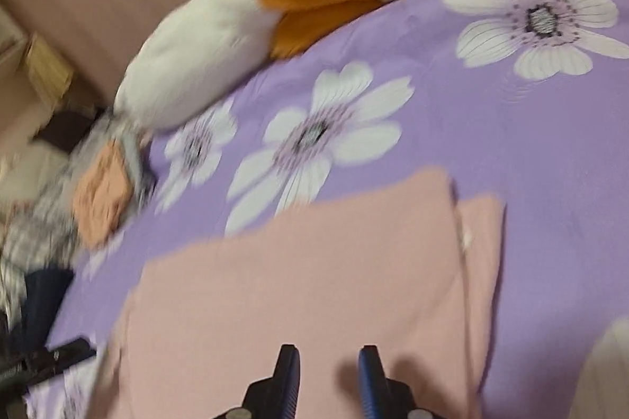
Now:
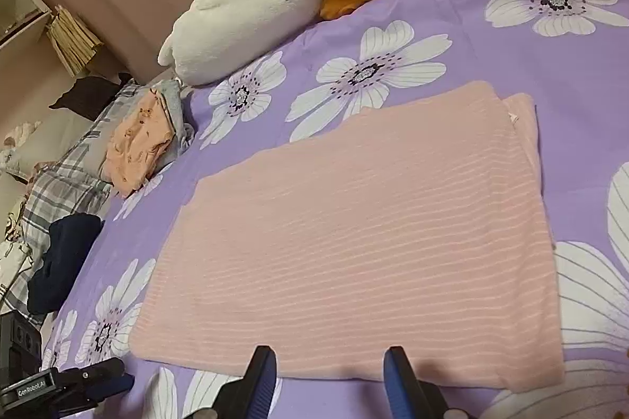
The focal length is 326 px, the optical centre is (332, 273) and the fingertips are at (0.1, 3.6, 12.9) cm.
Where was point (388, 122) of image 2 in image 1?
[318, 232]
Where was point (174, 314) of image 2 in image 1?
[127, 406]
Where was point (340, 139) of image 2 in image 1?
[262, 251]
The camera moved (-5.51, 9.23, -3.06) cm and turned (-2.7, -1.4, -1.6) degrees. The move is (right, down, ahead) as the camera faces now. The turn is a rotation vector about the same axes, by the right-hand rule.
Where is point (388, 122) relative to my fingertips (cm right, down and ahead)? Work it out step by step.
In image 1: (318, 232)
Lens distortion: too large to triangulate
Depth: about 26.3 cm
Right of the camera: about 5.0 cm
Down from the camera: about -13.4 cm
From the fingertips = (right, down, depth) - fingertips = (5.0, -13.4, 26.3) - (0.1, 3.6, 12.9) = (4.9, -17.0, 13.4) cm
Would the fingertips close on that exact spot? no
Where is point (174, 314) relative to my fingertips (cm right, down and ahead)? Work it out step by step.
In image 1: (127, 406)
Lens distortion: too large to triangulate
Depth: about 28.9 cm
Right of the camera: about -15.3 cm
Down from the camera: about 4.0 cm
From the fingertips = (right, down, depth) - fingertips = (-15.3, 4.0, 28.9) - (0.1, 3.6, 12.9) = (-15.4, 0.4, 16.0) cm
Would the fingertips close on that exact spot? no
